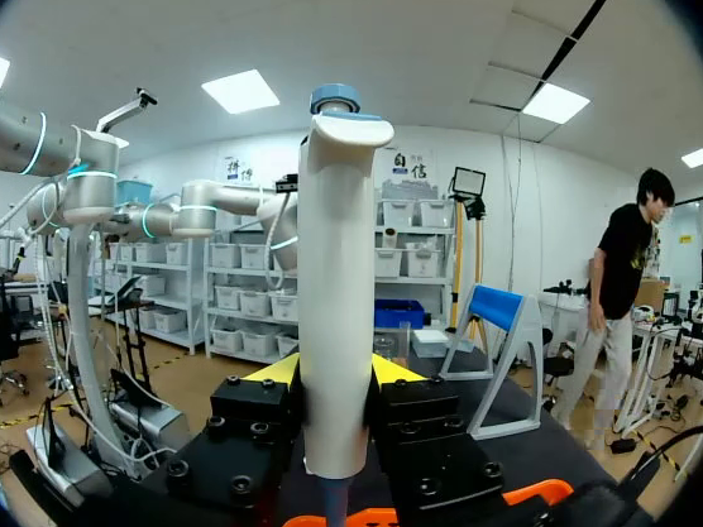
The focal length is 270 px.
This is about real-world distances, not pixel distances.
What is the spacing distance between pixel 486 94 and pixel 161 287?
425.0 cm

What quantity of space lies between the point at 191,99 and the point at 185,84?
0.287m

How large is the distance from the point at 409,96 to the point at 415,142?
0.625 m

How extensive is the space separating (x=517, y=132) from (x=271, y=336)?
3549mm

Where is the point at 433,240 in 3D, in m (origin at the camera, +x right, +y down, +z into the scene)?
(0.646, -0.179, 2.044)

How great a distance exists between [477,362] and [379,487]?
2.000ft

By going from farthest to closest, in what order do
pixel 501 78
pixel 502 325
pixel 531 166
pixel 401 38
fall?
pixel 531 166, pixel 501 78, pixel 401 38, pixel 502 325

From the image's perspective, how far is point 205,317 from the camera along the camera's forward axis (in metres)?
2.378

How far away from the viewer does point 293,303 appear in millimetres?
2176

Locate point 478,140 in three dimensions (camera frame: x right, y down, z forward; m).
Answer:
(1.497, -1.411, 2.622)

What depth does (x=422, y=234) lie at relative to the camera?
7.616ft

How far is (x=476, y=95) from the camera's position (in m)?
1.942

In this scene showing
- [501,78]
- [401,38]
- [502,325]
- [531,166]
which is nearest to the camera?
[502,325]

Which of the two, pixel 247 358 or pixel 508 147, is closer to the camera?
pixel 247 358

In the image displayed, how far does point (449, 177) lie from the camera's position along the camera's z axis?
2662 mm

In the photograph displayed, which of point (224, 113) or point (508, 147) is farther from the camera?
point (508, 147)

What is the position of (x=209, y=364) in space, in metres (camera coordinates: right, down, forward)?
(-1.395, 1.013, 2.240)

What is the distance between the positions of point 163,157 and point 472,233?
14.261ft

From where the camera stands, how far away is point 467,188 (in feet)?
6.336

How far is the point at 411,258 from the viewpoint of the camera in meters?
2.169

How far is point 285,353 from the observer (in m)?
2.321

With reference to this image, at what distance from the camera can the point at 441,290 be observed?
8.676 ft

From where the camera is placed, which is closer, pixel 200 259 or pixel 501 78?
pixel 501 78
